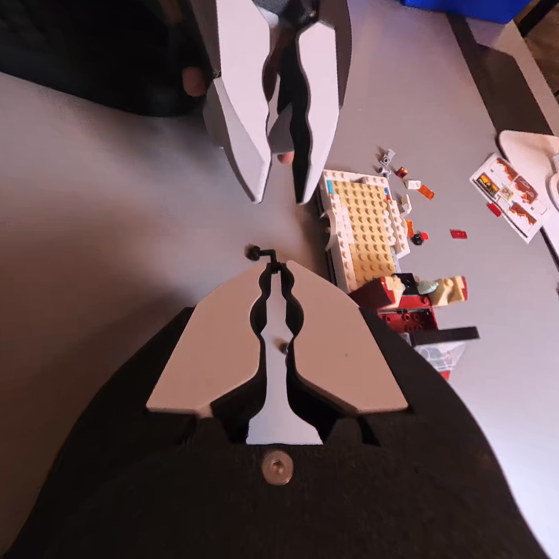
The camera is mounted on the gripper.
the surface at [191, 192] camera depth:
19.8 centimeters
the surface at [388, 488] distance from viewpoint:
4.6 centimeters
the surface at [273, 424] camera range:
16.3 centimeters
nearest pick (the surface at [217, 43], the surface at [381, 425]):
the surface at [381, 425]
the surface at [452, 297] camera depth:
17.1 centimeters
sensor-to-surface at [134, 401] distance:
6.4 centimeters
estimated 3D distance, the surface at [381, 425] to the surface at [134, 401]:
5.9 centimeters
